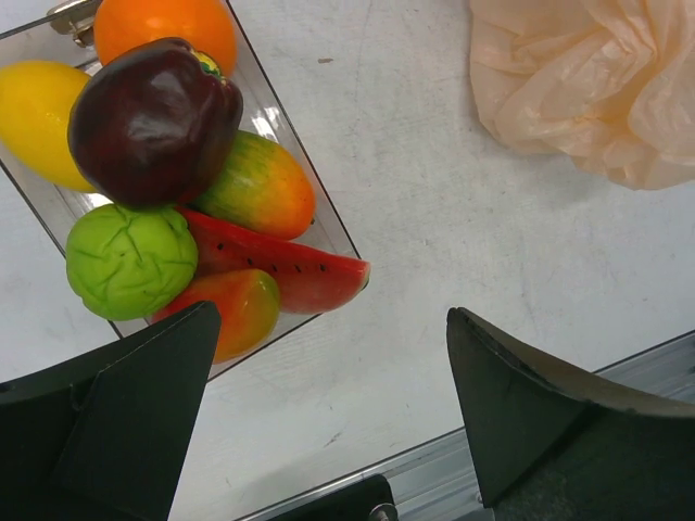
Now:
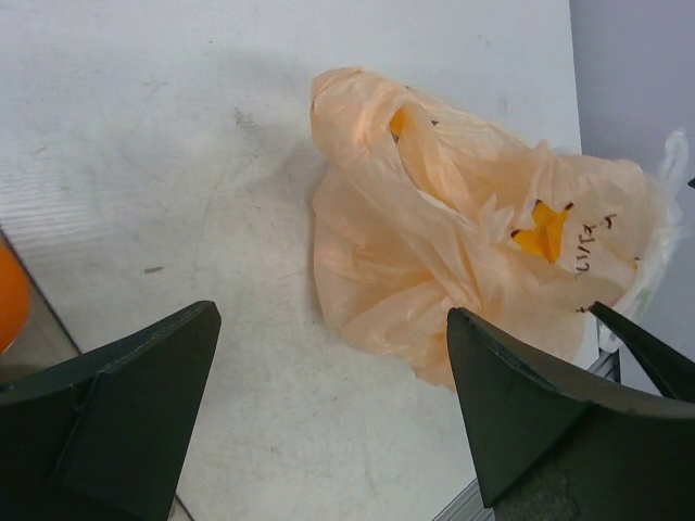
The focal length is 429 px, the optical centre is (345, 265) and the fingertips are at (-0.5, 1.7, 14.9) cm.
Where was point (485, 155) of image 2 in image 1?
out of view
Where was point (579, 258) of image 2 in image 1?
out of view
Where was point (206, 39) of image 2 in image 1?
out of view
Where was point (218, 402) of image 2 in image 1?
[379, 187]
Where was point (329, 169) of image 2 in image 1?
out of view
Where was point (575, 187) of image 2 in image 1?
out of view
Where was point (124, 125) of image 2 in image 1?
out of view
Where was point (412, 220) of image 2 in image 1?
out of view
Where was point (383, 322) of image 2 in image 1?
[538, 93]
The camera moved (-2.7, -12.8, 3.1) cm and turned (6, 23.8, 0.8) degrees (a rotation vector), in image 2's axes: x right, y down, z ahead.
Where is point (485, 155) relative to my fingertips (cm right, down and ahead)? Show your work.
In image 1: out of view, so can't triangulate
Depth by eye ≈ 24.2 cm
Right of the camera = (x - centre x) * depth / focal length = (485 - 345) * 24.2 / 429 = 7.9 cm
Down from the camera = (y - centre y) * depth / focal length = (155 - 265) * 24.2 / 429 = -6.2 cm
From the fingertips = (right, down, depth) - fingertips = (7.9, -6.2, 24.2) - (-0.5, 1.7, 14.9) = (8.4, -7.9, 9.3) cm
If I closed now, would that point be between the fingertips? no
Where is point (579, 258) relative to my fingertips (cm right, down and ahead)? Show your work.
In image 1: out of view, so can't triangulate
Depth by eye ≈ 24.2 cm
Right of the camera ≈ 13.4 cm
Down from the camera ≈ -0.4 cm
From the fingertips = (right, down, depth) - fingertips = (13.4, -0.4, 24.2) - (-0.5, 1.7, 14.9) = (13.9, -2.1, 9.3) cm
If I closed now, would that point be between the fingertips? no
